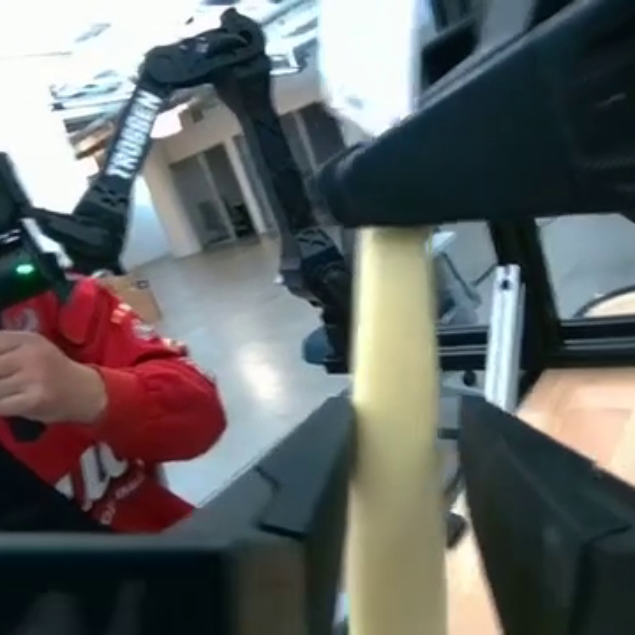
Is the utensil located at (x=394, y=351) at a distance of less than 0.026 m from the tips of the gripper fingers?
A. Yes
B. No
A
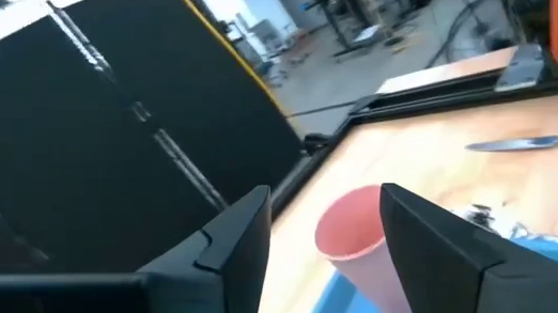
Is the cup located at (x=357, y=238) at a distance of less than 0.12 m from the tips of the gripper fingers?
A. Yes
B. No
B
